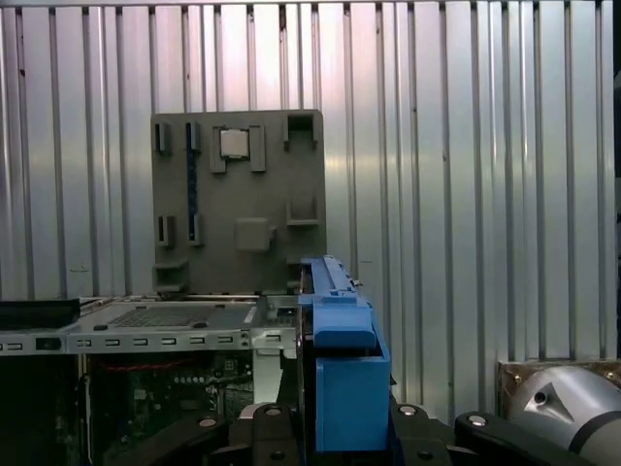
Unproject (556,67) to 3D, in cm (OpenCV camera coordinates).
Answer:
(31.5, -21.6, 48.3)

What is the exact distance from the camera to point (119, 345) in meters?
0.299

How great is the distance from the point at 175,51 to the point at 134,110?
0.087 meters

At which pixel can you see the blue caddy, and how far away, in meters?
(342, 374), 0.108 meters

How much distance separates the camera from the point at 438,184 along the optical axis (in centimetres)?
48.1

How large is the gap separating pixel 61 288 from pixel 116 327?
21.1 cm

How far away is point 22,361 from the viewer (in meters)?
0.399

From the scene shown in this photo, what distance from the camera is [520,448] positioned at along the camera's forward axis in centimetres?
9.7

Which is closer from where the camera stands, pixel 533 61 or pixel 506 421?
pixel 506 421

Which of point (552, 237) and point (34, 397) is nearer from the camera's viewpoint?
point (34, 397)

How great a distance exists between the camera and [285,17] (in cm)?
47.5

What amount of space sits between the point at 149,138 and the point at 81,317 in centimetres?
22.8

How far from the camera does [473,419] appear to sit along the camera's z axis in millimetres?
110

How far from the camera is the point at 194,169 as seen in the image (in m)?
0.459

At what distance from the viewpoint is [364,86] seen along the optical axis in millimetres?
477

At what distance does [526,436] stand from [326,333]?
5.9cm

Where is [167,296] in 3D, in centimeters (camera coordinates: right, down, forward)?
(-16.5, 6.9, 45.1)

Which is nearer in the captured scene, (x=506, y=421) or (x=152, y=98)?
(x=506, y=421)
